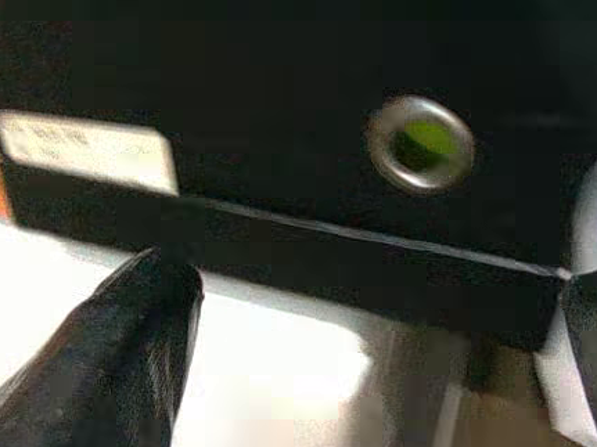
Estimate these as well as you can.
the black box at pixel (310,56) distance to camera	14.6 cm.
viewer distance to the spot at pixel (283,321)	19.0 cm.
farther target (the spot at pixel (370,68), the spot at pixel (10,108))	The spot at pixel (10,108).
